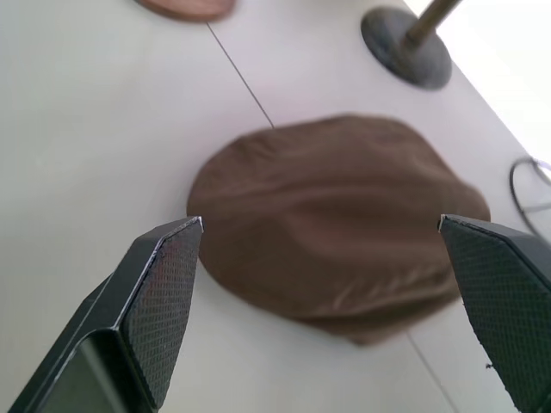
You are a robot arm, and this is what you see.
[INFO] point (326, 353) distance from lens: 25.8 cm
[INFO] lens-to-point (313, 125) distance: 28.6 cm
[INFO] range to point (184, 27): 36.8 cm
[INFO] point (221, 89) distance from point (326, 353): 26.5 cm
